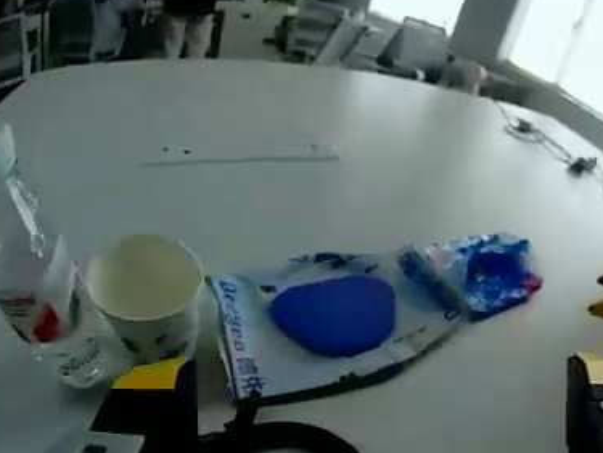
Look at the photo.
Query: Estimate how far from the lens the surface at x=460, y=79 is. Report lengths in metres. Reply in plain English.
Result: Relative to the camera, the surface at x=460, y=79 sits at a depth of 1.875m.
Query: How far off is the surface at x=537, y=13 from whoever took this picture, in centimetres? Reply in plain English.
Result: The z-distance from the camera to the surface at x=537, y=13 is 177.9cm.
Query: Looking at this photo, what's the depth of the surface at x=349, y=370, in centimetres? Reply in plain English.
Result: The surface at x=349, y=370 lies at roughly 23.0cm from the camera.
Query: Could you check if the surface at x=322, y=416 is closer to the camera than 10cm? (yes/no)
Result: no
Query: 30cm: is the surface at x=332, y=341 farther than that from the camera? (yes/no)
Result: no
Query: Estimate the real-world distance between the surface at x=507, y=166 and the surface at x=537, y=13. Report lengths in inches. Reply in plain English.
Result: A straight line from the surface at x=507, y=166 to the surface at x=537, y=13 would be 91.0in long.
